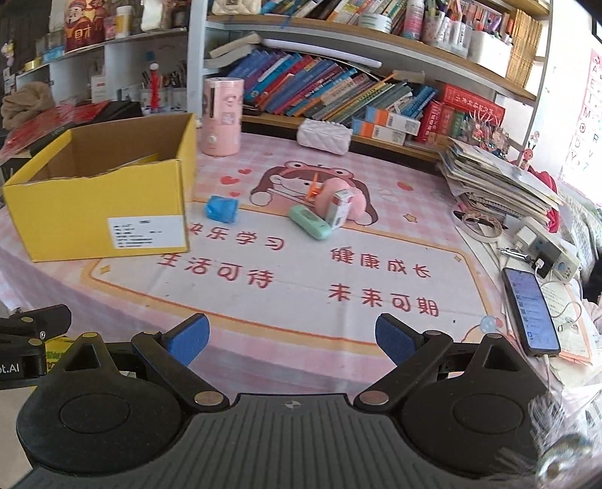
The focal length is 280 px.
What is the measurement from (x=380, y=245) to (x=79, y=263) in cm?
39.5

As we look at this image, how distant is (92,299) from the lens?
242 millimetres

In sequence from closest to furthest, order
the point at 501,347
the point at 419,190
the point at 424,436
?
the point at 424,436 < the point at 501,347 < the point at 419,190

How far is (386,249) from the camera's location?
36.7cm

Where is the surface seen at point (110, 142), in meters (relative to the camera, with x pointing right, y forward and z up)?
(-0.302, 0.374, 0.180)

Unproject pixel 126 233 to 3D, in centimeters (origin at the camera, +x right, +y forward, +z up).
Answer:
(-18.2, 27.4, 1.9)

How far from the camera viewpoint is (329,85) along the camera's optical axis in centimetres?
65.0

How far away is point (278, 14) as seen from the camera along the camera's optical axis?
53.4 cm

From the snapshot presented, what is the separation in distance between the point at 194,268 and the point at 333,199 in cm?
19.3

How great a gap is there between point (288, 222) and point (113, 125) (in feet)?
1.092

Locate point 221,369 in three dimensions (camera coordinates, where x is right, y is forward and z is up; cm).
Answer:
(-6.1, 22.5, -10.5)

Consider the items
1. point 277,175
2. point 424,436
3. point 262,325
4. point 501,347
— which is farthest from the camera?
point 277,175

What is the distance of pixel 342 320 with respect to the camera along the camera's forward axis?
26.8 centimetres

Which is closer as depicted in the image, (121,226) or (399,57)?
(121,226)

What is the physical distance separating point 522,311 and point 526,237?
20.0 cm

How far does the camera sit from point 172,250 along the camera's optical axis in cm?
30.4

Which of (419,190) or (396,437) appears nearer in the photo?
(396,437)

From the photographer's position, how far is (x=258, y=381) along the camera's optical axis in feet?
0.723

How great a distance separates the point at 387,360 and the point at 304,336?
82mm

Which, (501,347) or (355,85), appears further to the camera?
(355,85)

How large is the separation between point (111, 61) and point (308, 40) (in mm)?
682

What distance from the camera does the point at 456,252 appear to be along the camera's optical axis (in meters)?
0.386

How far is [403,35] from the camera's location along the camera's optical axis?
0.498 m
